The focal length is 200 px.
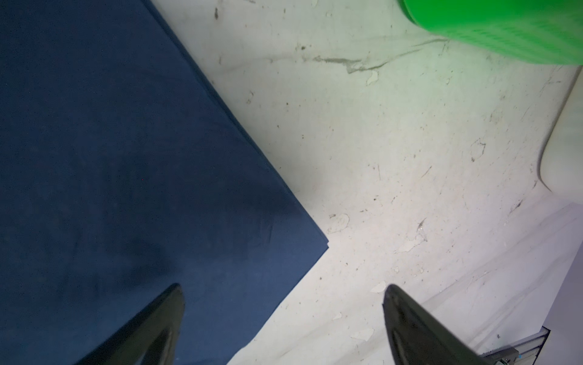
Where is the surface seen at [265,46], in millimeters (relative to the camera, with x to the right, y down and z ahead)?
(-10, -62, 102)

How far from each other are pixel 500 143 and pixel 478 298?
204 mm

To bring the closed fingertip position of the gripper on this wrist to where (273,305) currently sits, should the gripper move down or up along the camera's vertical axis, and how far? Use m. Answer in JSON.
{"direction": "down", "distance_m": 0.029}

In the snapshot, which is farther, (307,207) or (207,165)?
(307,207)

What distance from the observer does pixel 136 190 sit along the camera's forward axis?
0.09 meters

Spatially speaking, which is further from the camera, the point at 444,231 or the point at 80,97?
the point at 444,231

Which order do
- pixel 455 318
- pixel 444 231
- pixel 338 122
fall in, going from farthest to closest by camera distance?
pixel 455 318
pixel 444 231
pixel 338 122

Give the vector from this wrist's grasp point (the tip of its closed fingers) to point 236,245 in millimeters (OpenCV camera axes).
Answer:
(-28, -15, 26)

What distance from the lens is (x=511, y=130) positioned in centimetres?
21.4

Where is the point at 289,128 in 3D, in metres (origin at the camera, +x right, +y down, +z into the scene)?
(0.002, -0.027, 0.117)

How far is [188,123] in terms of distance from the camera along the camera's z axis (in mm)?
97

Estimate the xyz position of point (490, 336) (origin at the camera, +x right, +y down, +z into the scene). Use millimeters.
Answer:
(337, 241, 339)

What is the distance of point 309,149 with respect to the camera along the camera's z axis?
125 millimetres

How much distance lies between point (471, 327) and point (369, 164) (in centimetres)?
33.1

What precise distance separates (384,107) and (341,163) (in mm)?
48

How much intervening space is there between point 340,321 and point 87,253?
177mm

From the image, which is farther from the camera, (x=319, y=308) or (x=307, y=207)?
(x=319, y=308)

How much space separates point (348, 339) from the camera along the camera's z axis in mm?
184

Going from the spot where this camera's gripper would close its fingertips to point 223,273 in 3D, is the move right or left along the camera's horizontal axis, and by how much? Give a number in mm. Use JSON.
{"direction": "left", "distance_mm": 36}

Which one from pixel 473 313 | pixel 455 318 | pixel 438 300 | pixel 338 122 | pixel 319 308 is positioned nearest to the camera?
pixel 338 122

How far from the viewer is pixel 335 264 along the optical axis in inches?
6.16

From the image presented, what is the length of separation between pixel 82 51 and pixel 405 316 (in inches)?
6.12

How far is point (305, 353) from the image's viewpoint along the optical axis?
16.6 centimetres

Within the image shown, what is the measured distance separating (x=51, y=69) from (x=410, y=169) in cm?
20.9

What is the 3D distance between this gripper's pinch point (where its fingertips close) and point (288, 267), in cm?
4.4

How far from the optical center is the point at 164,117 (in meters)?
0.09

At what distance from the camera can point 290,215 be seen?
130mm
